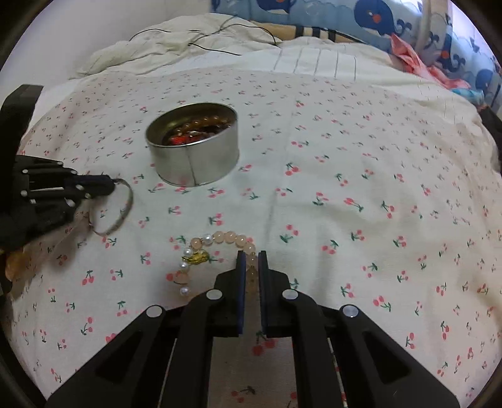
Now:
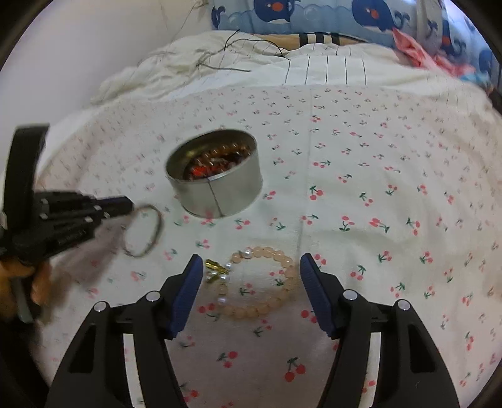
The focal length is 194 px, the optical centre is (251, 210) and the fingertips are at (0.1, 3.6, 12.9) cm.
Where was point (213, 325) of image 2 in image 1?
[178, 297]
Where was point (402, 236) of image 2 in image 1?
[376, 217]
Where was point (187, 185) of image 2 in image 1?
[165, 151]
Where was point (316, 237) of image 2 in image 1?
[289, 209]
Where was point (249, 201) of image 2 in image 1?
[225, 172]
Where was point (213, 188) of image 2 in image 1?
[190, 157]
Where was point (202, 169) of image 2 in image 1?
[181, 138]
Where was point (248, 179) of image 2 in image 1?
[226, 151]
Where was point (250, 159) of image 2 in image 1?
[229, 130]
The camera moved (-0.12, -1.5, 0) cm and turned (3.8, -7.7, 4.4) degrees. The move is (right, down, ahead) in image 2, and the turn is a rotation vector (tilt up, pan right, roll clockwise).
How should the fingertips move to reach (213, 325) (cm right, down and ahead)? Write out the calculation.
Same point in image 1: (178, 297)
Lens distortion: too large to triangulate
Depth by eye: about 12.3 cm
Right of the camera: about -2.8 cm
Down from the camera: about 8.5 cm
From the fingertips = (right, down, depth) - fingertips = (-2.8, 8.5, 12.3) - (0.1, 3.6, 12.9) = (-2.9, 4.9, -0.6) cm
Is that point where the fingertips would close? no
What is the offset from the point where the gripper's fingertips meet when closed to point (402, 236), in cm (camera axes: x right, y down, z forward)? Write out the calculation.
Same point in image 1: (376, 217)
Lens distortion: too large to triangulate
Depth by eye: about 12.2 cm
Right of the camera: about 12.4 cm
Down from the camera: about 2.1 cm
From the fingertips = (right, down, depth) - fingertips = (12.4, 2.1, 12.2) - (0.1, 3.6, 12.9) = (12.3, -1.5, -0.7) cm
Is that point where the fingertips would close? no
